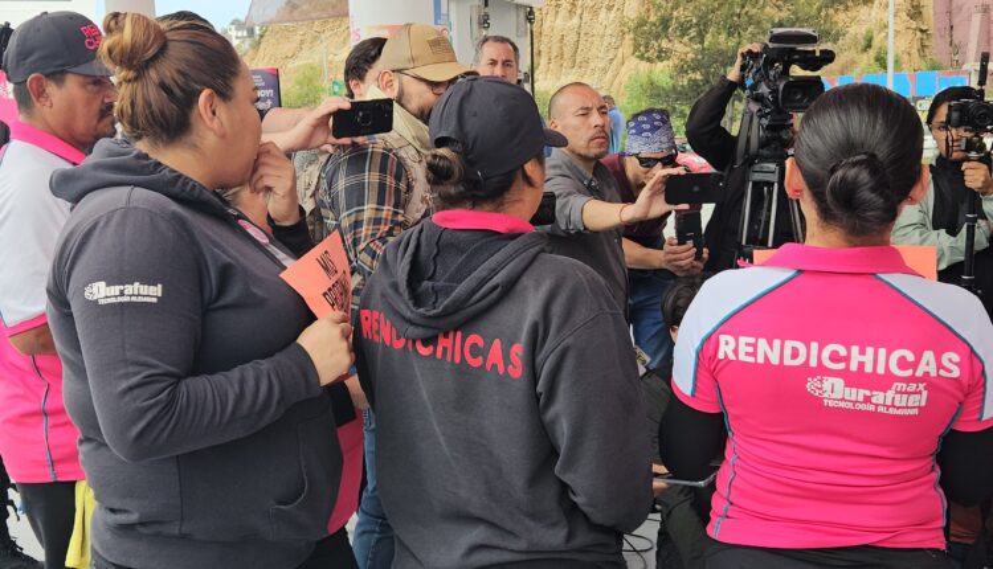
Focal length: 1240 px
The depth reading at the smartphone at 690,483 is 2.26 m.
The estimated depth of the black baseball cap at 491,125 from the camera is 2.08 m.
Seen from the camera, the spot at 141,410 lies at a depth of 1.85 m.
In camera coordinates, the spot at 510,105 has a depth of 2.10 m.
